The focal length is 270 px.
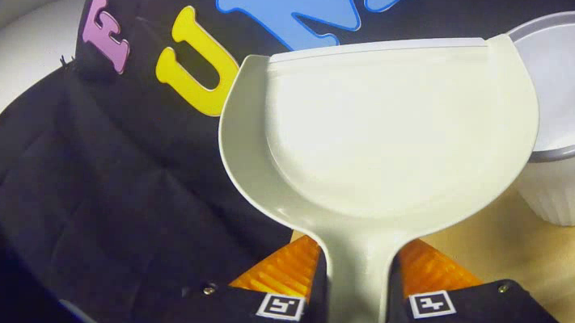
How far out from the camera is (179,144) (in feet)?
2.881

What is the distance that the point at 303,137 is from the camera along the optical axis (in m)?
0.193

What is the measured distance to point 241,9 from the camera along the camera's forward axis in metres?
0.528

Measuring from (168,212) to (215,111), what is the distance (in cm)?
50.5

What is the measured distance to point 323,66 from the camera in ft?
0.619

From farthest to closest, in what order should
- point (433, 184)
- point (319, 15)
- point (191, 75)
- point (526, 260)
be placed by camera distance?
1. point (191, 75)
2. point (319, 15)
3. point (526, 260)
4. point (433, 184)

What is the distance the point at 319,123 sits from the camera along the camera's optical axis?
189 mm

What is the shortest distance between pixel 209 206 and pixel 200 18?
2.432 ft

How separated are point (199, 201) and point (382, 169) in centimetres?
93.3

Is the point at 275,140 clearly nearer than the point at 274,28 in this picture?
Yes

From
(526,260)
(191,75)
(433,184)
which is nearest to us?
(433,184)

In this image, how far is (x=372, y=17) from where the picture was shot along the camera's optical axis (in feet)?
1.463

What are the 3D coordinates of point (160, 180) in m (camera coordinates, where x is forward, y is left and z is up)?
(0.953, 0.514, -0.106)

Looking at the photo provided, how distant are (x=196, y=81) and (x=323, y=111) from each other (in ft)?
2.113

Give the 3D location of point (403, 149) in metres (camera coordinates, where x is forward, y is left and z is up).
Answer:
(0.163, -0.078, 0.008)

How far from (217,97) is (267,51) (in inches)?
9.03

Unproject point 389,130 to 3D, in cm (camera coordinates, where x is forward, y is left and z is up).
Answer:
(16.8, -7.0, 2.4)

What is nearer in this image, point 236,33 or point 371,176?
point 371,176

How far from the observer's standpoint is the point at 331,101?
7.32 inches

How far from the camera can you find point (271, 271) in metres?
0.115

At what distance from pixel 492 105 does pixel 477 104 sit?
1.1 cm

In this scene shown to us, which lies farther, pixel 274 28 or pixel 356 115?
pixel 274 28

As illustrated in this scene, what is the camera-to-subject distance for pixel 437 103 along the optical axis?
0.153m
